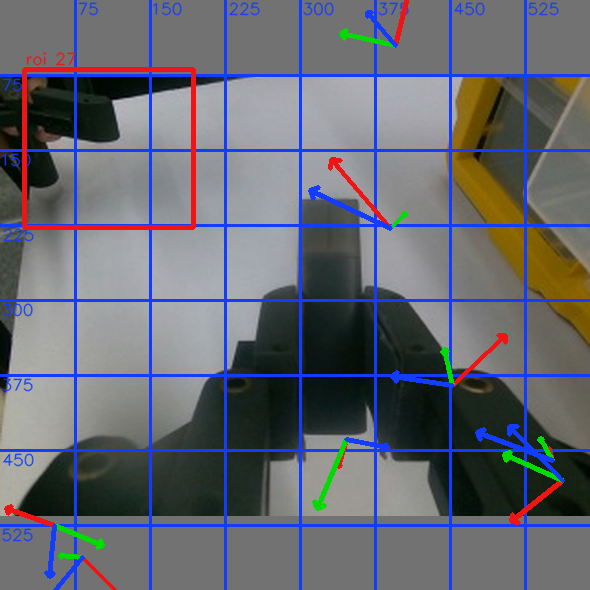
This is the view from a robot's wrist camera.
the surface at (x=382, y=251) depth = 29 centimetres.
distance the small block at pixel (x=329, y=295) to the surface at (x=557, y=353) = 21 centimetres.
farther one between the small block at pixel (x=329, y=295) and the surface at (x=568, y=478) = The small block at pixel (x=329, y=295).
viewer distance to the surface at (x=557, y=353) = 24 centimetres.
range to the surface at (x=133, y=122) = 39 centimetres.
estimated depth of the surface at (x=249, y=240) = 30 centimetres.
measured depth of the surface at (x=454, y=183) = 33 centimetres.
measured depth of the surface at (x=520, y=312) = 26 centimetres.
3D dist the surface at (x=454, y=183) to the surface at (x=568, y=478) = 32 centimetres.
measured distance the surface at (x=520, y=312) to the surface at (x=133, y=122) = 38 centimetres.
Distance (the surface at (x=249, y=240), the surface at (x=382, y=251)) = 10 centimetres.
